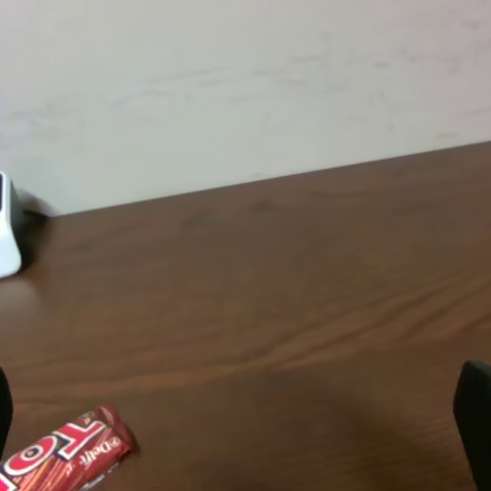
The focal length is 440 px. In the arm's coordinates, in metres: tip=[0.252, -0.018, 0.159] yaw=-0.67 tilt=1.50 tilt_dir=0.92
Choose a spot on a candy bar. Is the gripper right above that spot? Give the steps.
Candy bar: pixel (68, 461)
Spot straight below the gripper: below the picture
Offset right in the picture ≈ -0.115 m
Offset up in the picture ≈ 0.093 m
Picture right, in the arm's axes = (cos(yaw), sin(yaw)) = (cos(-0.67), sin(-0.67)) = (0.784, -0.621)
Picture up, in the arm's axes = (-sin(yaw), cos(yaw)) = (0.621, 0.784)
Move = offset right × picture right + offset up × picture up = -0.115 × (0.784, -0.621) + 0.093 × (0.621, 0.784) = (-0.032, 0.144) m
Goal = tip + move = (0.252, -0.018) + (-0.032, 0.144) = (0.220, 0.126) m
Distance to move = √((-0.032)² + 0.144²) = 0.148 m
Lined up (within 0.02 m)? 0.148 ≥ 0.02, so no
